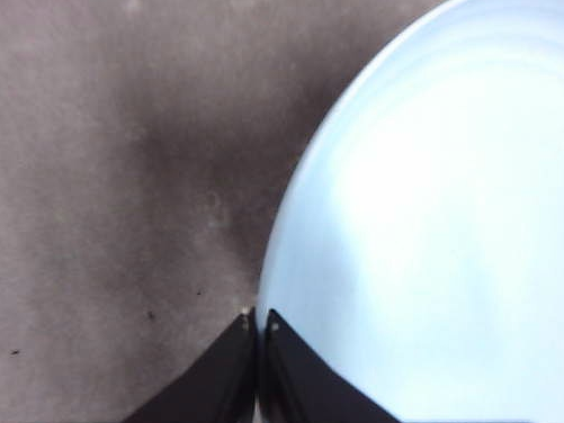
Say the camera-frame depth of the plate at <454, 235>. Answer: ~7 inches
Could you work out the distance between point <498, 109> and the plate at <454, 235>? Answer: ~2 inches
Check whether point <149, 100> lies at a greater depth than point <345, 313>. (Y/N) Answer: Y
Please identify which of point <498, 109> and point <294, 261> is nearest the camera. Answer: point <294, 261>
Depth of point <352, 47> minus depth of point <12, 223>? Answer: ~2 inches
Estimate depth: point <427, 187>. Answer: ~7 inches
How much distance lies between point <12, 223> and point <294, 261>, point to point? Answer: ~8 inches
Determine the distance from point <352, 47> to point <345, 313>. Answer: ~9 inches
